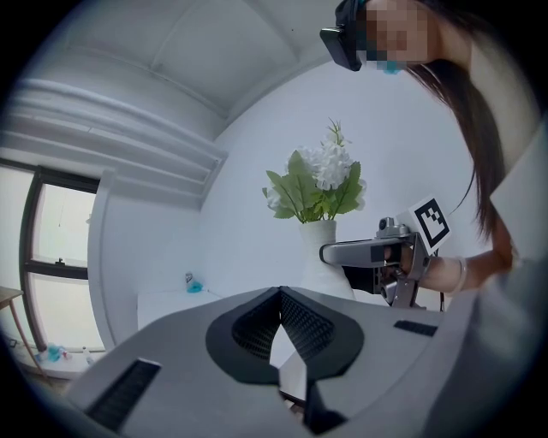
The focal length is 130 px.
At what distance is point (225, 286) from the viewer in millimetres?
824

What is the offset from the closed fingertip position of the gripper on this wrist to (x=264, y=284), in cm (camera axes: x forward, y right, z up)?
(53.1, -6.8, -30.0)

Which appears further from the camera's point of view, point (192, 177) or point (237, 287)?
point (192, 177)

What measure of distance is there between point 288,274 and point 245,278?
30.4 centimetres

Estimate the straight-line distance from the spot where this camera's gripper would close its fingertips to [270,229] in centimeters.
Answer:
55.9

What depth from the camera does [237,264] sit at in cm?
77.8

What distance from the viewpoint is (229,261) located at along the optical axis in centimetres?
83.0

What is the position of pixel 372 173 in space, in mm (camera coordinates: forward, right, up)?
(410, 372, 173)

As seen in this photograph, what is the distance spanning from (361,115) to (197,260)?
5.372ft

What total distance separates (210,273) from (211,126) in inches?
68.00

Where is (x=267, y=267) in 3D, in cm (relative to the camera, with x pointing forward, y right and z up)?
(64.6, -4.1, -25.6)

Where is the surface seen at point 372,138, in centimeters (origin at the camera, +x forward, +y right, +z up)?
(41.4, 40.4, 33.6)

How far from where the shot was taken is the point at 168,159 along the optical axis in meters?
0.949

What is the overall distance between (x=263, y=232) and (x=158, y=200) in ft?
3.340

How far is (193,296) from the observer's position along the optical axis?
820mm

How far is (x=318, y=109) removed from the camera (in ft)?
1.894

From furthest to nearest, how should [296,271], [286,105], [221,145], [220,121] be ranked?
[220,121]
[221,145]
[286,105]
[296,271]

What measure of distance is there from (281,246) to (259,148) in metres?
0.650

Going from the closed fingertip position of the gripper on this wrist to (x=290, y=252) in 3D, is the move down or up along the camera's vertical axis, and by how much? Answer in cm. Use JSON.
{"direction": "down", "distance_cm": 10.6}

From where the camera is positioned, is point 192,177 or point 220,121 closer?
point 192,177

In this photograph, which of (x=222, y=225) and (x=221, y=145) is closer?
(x=222, y=225)

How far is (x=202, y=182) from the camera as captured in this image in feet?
4.097

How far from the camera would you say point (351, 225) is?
441 mm

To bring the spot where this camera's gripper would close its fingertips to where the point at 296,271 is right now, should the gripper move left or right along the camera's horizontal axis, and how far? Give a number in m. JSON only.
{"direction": "right", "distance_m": 0.087}

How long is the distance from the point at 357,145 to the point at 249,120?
902 mm

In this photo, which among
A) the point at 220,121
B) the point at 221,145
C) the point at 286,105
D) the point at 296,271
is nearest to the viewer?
the point at 296,271

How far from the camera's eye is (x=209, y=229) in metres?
1.039
